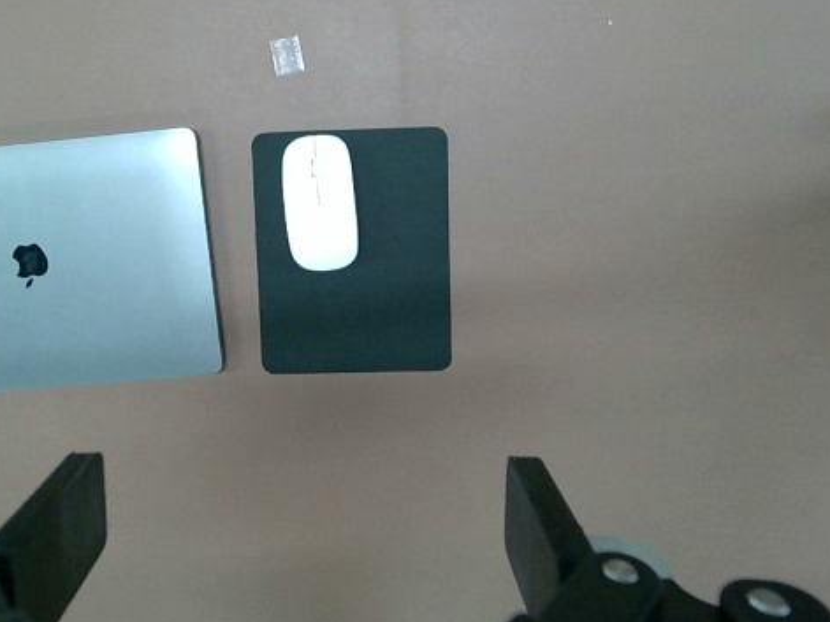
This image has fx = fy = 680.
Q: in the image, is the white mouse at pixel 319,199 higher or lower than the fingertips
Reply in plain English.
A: The white mouse at pixel 319,199 is higher in the image.
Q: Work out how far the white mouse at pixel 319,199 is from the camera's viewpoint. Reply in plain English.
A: Estimated at 560 mm.
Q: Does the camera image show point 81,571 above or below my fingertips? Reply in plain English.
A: Point 81,571 appears below the fingertips in the camera image.
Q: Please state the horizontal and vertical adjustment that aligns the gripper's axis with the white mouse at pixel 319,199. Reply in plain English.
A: Move 16 mm to the left and 40 mm up.
